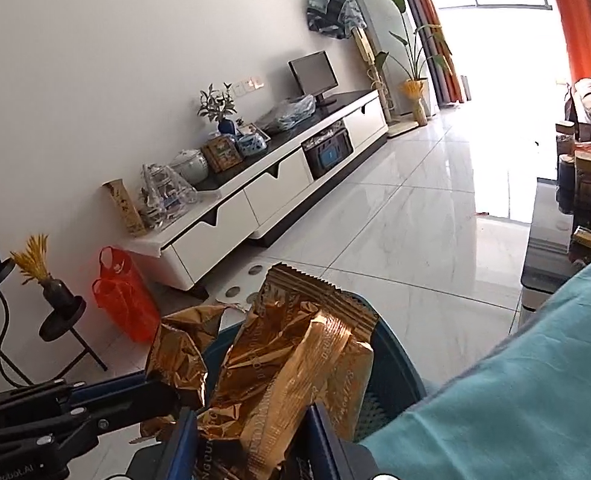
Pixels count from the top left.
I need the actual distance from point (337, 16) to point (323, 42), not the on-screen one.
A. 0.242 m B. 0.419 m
A
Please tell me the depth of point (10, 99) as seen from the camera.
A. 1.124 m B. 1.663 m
A
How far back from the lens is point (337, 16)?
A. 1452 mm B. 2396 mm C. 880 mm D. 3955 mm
B
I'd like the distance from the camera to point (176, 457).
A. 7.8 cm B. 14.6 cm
A
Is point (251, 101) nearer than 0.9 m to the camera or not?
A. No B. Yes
A
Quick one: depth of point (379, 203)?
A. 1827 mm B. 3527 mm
A
